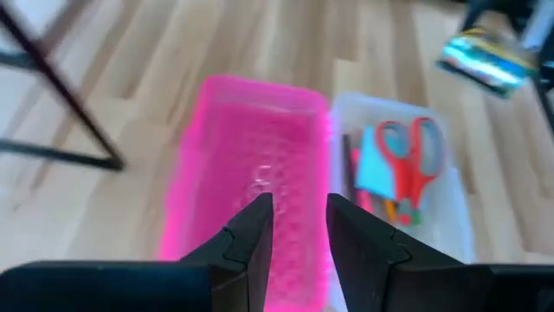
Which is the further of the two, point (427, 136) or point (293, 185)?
point (427, 136)

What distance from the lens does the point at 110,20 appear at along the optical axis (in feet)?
1.118

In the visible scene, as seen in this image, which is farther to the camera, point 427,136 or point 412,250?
point 427,136

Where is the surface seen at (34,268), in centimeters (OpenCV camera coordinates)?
(-3.0, 1.3, 3.4)

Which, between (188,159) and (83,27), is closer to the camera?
(188,159)

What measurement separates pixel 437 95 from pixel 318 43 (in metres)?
0.177

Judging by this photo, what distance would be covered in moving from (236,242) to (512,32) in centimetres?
62.8

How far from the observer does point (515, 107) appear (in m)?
0.398

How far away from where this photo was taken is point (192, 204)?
26.3 centimetres

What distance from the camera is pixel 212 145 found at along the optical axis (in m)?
0.290

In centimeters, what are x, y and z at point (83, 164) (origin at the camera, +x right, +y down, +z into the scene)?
(-18.4, 0.5, 26.1)

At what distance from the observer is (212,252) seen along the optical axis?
0.204ft

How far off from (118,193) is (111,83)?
0.128 metres

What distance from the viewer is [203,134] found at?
0.293 m

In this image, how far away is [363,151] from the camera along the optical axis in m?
0.296

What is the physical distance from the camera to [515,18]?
1.611 feet

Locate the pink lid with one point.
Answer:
(252, 165)

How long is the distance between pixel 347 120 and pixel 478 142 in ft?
0.602
